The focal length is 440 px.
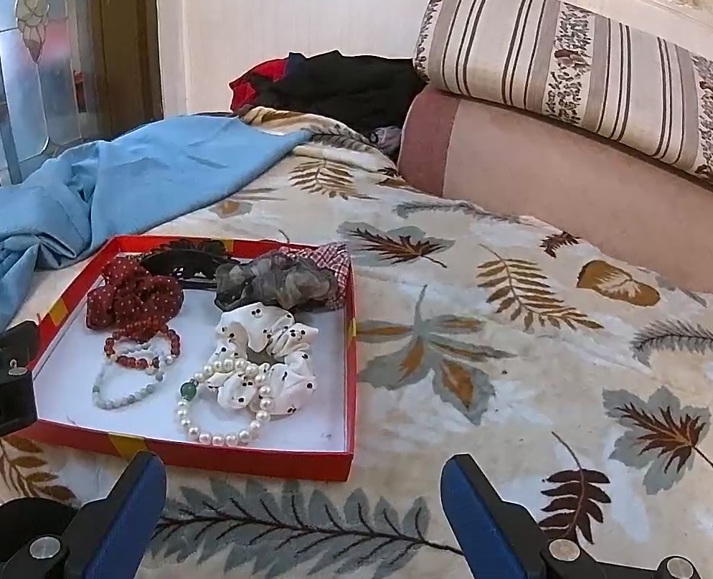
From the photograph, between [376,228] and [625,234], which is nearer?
[376,228]

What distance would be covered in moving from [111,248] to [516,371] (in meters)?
0.428

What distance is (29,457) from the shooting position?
244 mm

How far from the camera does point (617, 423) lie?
0.328m

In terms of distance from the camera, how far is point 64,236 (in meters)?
0.423

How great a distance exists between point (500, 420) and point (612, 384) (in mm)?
146

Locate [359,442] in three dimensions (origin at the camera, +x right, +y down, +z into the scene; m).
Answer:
(0.003, 0.104, 0.288)

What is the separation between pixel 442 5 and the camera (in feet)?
2.230

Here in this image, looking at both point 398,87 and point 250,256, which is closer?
point 250,256

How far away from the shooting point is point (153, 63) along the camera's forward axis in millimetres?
1133

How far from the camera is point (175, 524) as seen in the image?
221 millimetres

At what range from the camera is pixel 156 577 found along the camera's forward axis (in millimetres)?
199

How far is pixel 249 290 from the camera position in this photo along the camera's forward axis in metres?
0.352

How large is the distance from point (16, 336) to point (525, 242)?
0.608m

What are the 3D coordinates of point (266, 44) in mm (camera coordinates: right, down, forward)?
(-228, -694, 1083)

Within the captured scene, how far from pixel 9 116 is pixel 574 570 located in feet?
4.100

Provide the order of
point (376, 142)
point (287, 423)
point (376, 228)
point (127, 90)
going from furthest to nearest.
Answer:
point (127, 90), point (376, 142), point (376, 228), point (287, 423)

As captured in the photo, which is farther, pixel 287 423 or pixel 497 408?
pixel 497 408

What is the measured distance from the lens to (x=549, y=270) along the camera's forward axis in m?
0.540

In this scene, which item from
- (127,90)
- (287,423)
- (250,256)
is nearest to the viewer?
(287,423)

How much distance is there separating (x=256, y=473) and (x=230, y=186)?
0.483 meters

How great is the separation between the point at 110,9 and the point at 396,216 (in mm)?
1064

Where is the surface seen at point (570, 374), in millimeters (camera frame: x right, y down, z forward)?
(206, 75, 380)
